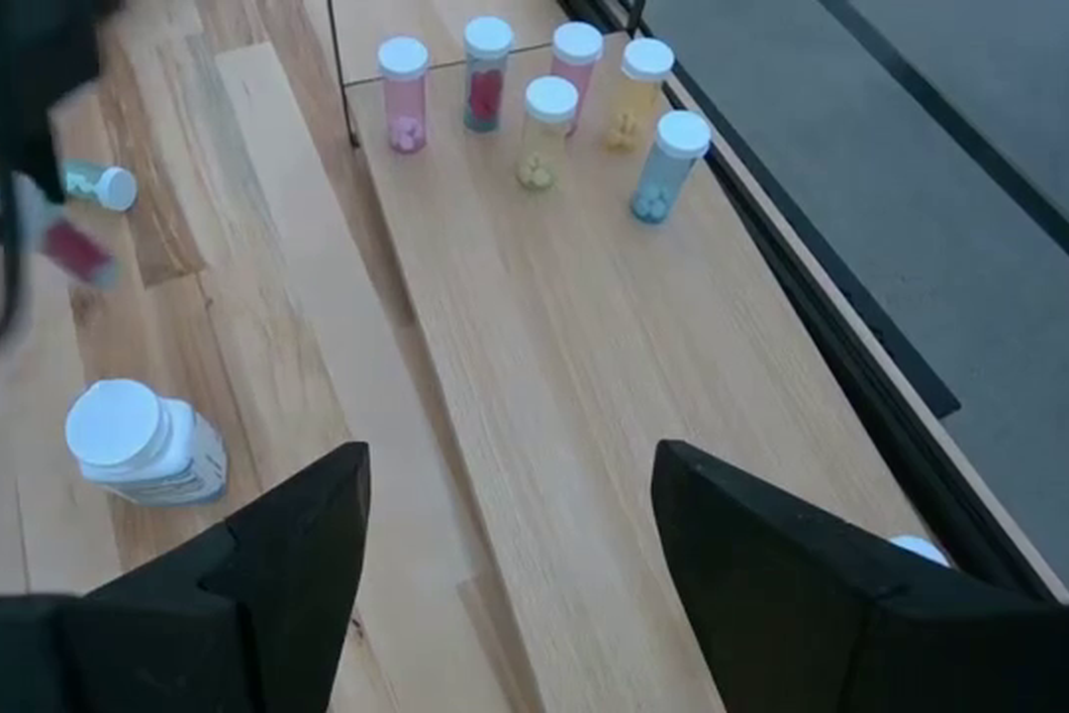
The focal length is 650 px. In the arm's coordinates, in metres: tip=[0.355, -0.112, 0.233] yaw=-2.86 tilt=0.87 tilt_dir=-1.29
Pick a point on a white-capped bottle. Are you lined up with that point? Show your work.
White-capped bottle: at (145, 444)
Where the gripper would land if it went straight down: (475, 635)
Offset right in the image ≈ -0.141 m
Offset up in the image ≈ 0.063 m
Image right, in the arm's axes = (cos(yaw), sin(yaw)) = (cos(-2.86), sin(-2.86)) = (-0.961, -0.278)
Image up, in the arm's axes = (-sin(yaw), cos(yaw)) = (0.278, -0.961)
Move = offset right × image right + offset up × image up = -0.141 × (-0.961, -0.278) + 0.063 × (0.278, -0.961) = (0.153, -0.021) m
Goal = tip + move = (0.355, -0.112) + (0.153, -0.021) = (0.508, -0.133) m
Length of the move = √(0.153² + (-0.021)²) = 0.154 m
Lined up (within 0.02 m)? 0.154 ≥ 0.02, so no
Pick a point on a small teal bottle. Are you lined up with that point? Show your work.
Small teal bottle: at (681, 137)
Where the gripper would land if it went straight down: (475, 635)
Offset right in the image ≈ 0.098 m
Offset up in the image ≈ 0.213 m
Image right, in the arm's axes = (cos(yaw), sin(yaw)) = (cos(-2.86), sin(-2.86)) = (-0.961, -0.278)
Image up, in the arm's axes = (-sin(yaw), cos(yaw)) = (0.278, -0.961)
Move = offset right × image right + offset up × image up = 0.098 × (-0.961, -0.278) + 0.213 × (0.278, -0.961) = (-0.035, -0.232) m
Goal = tip + move = (0.355, -0.112) + (-0.035, -0.232) = (0.320, -0.344) m
Length of the move = √((-0.035)² + (-0.232)²) = 0.235 m
Lined up (within 0.02 m)? 0.235 ≥ 0.02, so no
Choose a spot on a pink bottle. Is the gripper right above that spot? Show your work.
Pink bottle: at (400, 56)
Where the gripper would land if it went straight down: (475, 635)
Offset right in the image ≈ -0.043 m
Offset up in the image ≈ 0.266 m
Image right, in the arm's axes = (cos(yaw), sin(yaw)) = (cos(-2.86), sin(-2.86)) = (-0.961, -0.278)
Image up, in the arm's axes = (-sin(yaw), cos(yaw)) = (0.278, -0.961)
Move = offset right × image right + offset up × image up = -0.043 × (-0.961, -0.278) + 0.266 × (0.278, -0.961) = (0.115, -0.244) m
Goal = tip + move = (0.355, -0.112) + (0.115, -0.244) = (0.470, -0.356) m
Length of the move = √(0.115² + (-0.244)²) = 0.270 m
Lined up (within 0.02 m)? 0.270 ≥ 0.02, so no
